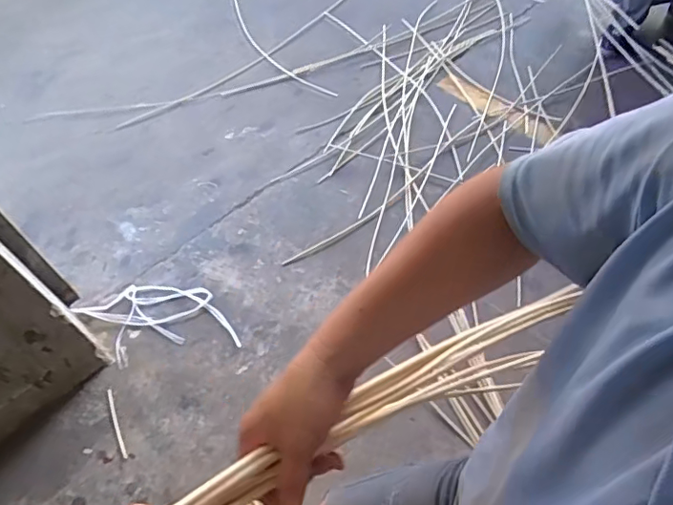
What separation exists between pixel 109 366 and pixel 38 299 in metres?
0.36

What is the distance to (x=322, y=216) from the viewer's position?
1.90 meters

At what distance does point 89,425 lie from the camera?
152.4 centimetres

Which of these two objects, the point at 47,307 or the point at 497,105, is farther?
the point at 497,105

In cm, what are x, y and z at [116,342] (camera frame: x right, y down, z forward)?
(-67.1, 27.6, 167.4)

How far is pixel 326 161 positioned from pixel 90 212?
891 mm

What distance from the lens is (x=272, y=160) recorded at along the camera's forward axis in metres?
2.12

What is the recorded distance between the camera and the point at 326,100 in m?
2.21

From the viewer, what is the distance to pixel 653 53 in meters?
2.09

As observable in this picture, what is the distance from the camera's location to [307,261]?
179.4cm

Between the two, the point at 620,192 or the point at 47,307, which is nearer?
the point at 620,192

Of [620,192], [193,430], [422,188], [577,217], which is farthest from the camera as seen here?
[422,188]

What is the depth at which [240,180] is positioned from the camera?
2067 mm

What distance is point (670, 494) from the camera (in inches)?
8.32

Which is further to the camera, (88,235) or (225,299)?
(88,235)

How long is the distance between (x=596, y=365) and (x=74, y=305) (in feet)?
5.78

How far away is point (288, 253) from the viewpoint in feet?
5.99

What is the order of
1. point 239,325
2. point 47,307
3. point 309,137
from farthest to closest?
point 309,137 → point 239,325 → point 47,307

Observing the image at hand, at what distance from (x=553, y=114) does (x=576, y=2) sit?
57.3 cm

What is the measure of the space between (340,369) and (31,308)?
46.83 inches

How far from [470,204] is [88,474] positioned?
4.633 ft

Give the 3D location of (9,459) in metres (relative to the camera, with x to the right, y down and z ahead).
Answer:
(-0.935, 0.593, 1.561)

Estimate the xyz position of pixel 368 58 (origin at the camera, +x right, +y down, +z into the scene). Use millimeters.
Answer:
(137, -838, 2383)
